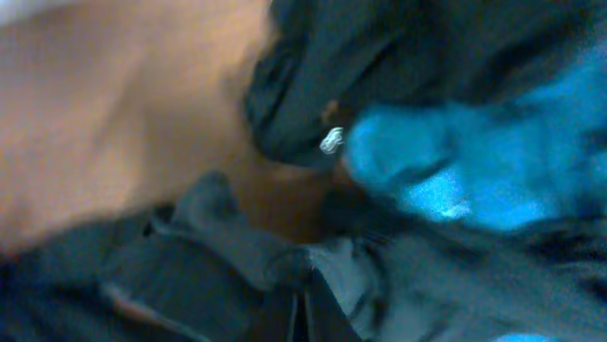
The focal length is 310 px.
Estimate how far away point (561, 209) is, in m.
0.25
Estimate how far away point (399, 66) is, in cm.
24.6
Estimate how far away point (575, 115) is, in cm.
25.6
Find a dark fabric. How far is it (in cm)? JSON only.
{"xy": [413, 52], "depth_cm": 23.6}
